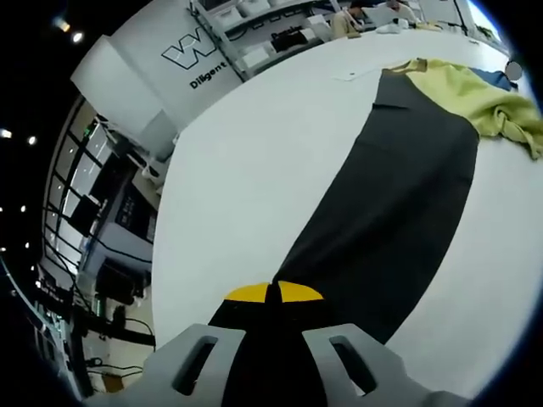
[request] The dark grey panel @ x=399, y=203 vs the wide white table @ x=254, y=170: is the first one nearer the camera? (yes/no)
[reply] yes
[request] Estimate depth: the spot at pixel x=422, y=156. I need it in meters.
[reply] 0.115
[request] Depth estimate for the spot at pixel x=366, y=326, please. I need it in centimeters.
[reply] 8.0
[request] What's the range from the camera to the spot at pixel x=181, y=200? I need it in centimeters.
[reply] 29.0
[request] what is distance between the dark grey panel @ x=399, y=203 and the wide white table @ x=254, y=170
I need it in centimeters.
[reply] 16.8
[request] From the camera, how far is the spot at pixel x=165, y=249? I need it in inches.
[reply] 9.2
